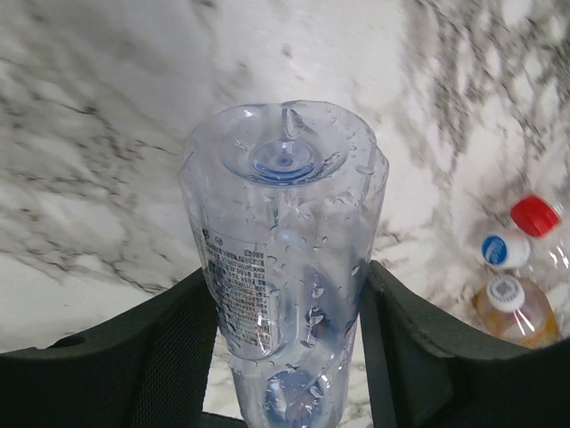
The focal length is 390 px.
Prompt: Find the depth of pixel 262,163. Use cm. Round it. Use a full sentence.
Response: From the viewpoint of this photo, pixel 262,163 is 11 cm away.

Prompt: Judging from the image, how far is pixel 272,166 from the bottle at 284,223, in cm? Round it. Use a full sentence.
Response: Measured point to point, pixel 272,166 and the bottle at 284,223 are 2 cm apart.

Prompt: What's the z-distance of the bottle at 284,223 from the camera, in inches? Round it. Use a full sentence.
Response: The distance from the camera to the bottle at 284,223 is 4 in.

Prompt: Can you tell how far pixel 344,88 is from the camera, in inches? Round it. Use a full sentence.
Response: The z-distance from the camera to pixel 344,88 is 8 in.

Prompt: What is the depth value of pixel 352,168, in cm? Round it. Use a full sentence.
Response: Pixel 352,168 is at a depth of 11 cm.

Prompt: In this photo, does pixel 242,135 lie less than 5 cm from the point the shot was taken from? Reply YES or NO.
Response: NO

